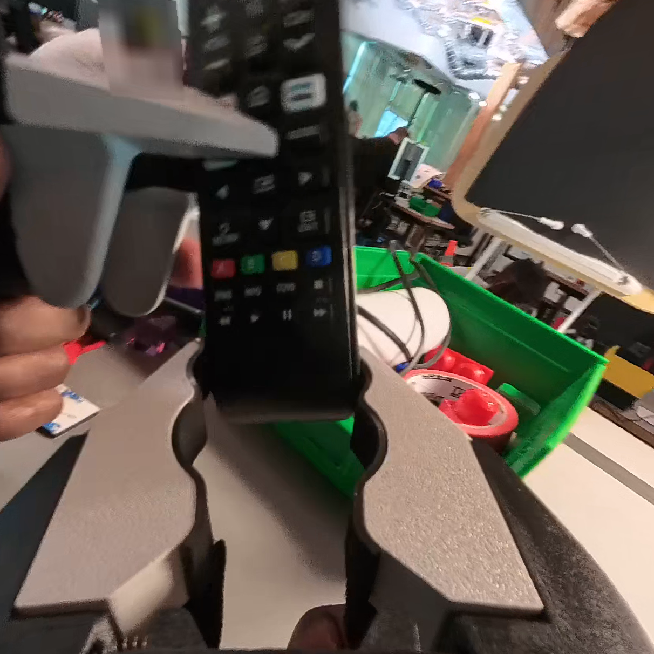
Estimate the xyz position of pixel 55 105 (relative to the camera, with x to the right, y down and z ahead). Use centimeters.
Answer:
(-6.5, -5.2, 10.5)

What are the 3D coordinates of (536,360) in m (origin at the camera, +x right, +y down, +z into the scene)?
(0.202, 0.038, 0.448)

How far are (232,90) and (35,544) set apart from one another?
0.391 feet

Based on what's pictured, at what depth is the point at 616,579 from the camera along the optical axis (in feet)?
1.00

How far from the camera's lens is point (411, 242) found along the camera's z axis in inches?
201.37

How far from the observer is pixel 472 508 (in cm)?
7.8

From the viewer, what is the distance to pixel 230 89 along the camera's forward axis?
0.415ft

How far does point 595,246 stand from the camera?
58.3 centimetres

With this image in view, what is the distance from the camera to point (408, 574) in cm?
6.5

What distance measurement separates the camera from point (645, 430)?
4.900 ft

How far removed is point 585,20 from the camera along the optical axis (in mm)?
5801

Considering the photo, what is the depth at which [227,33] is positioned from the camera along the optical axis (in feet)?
0.42

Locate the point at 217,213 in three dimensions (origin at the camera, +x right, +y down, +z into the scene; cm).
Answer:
(-3.1, -3.0, 12.4)
